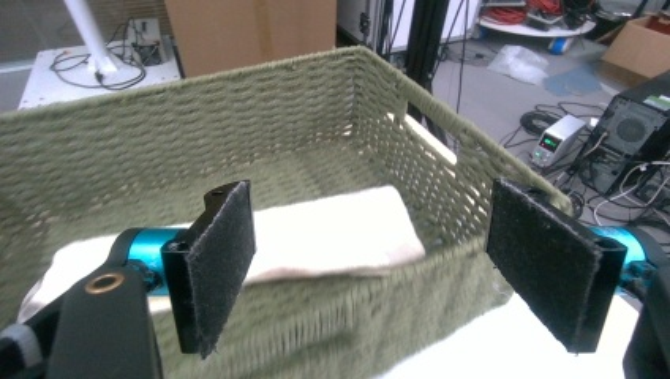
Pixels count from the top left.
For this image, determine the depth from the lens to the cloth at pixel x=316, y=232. 0.30 metres
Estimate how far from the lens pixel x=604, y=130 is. 1.23 metres
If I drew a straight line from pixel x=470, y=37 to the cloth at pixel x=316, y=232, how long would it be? 2.49 metres
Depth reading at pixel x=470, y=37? 2.33 metres
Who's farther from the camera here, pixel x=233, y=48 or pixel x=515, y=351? pixel x=233, y=48
